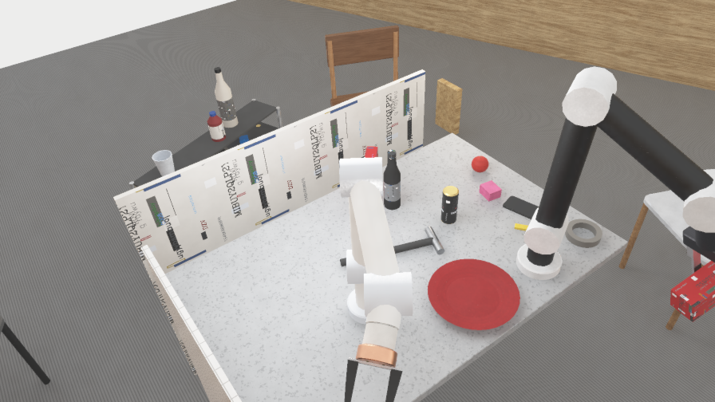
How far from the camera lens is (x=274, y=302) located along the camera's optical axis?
5.383ft

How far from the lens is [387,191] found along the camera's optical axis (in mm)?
1878

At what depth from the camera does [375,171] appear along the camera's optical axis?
1.288 m

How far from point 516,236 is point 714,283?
569 millimetres

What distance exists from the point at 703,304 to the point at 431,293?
2.311ft

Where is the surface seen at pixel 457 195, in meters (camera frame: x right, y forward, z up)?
(0.329, 1.779, 0.020)

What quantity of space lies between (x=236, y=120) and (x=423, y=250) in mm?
1350

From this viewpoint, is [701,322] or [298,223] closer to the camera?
[298,223]

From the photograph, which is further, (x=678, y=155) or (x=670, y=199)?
(x=670, y=199)

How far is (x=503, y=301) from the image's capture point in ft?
5.224

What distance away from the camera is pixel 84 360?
98.08 inches

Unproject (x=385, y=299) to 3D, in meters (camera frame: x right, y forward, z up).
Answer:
(0.058, 1.141, -0.207)

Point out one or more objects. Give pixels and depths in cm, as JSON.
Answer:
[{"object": "block", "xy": [490, 191], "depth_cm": 192.5}, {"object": "phone", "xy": [520, 206], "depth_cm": 189.4}, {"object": "can", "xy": [449, 204], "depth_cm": 179.5}]

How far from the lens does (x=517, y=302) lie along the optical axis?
1567 mm

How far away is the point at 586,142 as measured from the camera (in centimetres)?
134.1

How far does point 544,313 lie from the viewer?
100.68 inches

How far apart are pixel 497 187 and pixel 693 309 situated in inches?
28.99

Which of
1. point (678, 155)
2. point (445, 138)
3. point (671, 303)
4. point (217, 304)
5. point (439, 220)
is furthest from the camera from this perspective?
point (445, 138)
